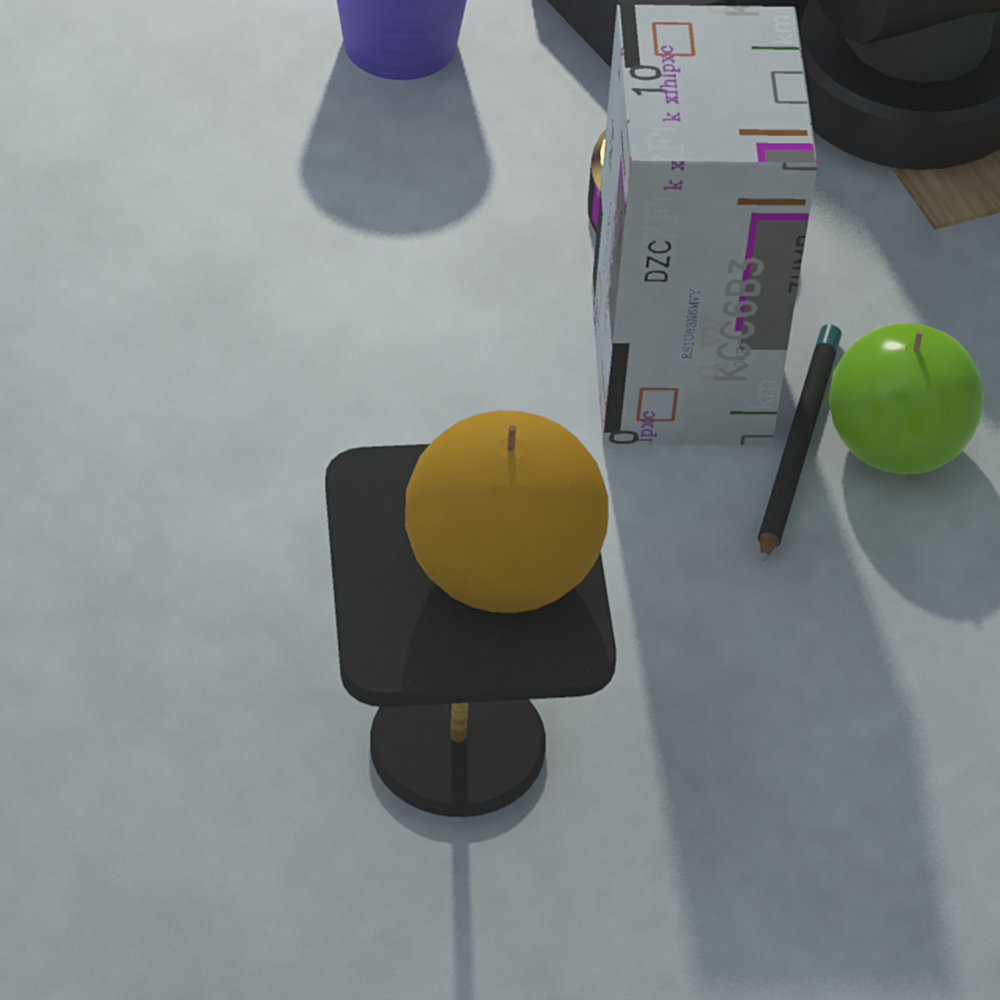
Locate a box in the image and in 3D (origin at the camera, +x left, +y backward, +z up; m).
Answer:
[700,223], at (-0.077, -1.184, 0.106)

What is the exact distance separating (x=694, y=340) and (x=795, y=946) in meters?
0.254

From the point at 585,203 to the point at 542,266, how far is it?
0.045m

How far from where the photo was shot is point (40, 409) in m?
1.279

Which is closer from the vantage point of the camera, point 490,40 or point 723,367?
point 723,367

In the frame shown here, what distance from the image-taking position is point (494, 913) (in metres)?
1.125

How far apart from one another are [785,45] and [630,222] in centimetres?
9.8

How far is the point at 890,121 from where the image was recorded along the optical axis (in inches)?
53.91

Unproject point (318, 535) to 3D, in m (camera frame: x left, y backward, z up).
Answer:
(0.073, -1.240, -0.014)

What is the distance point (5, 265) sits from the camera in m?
1.333

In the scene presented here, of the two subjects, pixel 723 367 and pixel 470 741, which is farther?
pixel 723 367

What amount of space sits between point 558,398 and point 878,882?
267 mm

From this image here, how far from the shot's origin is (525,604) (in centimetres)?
105.0

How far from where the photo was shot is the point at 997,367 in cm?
131.8

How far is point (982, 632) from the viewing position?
4.008 ft

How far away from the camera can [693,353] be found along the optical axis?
48.78 inches

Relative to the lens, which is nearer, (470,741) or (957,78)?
(470,741)

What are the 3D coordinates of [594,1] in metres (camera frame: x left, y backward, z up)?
(-0.043, -1.418, 0.229)
